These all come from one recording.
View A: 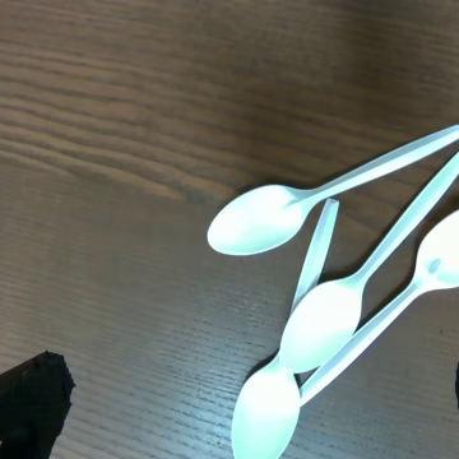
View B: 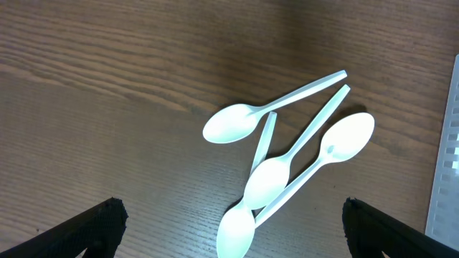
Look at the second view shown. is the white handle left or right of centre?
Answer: right
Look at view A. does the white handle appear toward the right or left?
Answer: right
